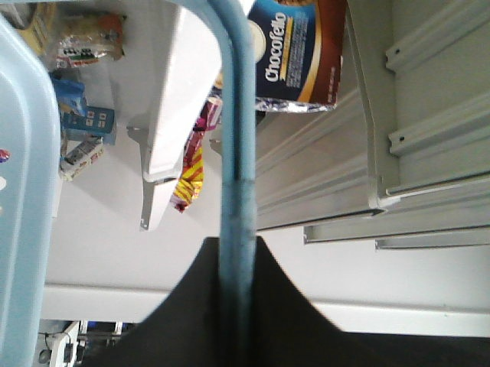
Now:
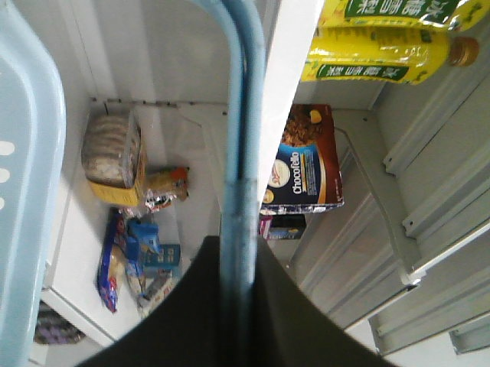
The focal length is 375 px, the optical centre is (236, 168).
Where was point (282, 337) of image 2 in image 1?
on the gripper
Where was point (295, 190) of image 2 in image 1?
[268, 75]
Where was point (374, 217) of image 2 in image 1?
[350, 120]
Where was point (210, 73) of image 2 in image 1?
out of view
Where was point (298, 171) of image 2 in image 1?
[280, 46]
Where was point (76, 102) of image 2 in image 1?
out of view
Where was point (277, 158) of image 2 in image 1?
[250, 19]
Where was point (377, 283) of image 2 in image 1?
[333, 193]
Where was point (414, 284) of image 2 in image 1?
[381, 209]
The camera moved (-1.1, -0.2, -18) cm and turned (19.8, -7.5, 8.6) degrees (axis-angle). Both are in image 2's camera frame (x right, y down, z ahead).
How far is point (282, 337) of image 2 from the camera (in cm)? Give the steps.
Same point in image 1: it moves with the camera, so can't triangulate
Depth by eye ≈ 6.8 cm
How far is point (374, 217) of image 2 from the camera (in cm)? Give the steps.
Same point in image 1: (350, 120)
Lens distortion: small
Without the rotation = (350, 120) rotated by (-19.8, 7.5, -8.6) degrees = (409, 230)
Disparity in x = 409 - 374 = 35 px
Pixels from centre = 409 - 236 = 173 px
Depth = (focal length * move right - pixels from centre * move ahead) / disparity = (375 * (-1.1) - 173 * (-18)) / 35 = (-412.5 - (-3114)) / 35 = 2701.5 / 35 = 77.2 cm
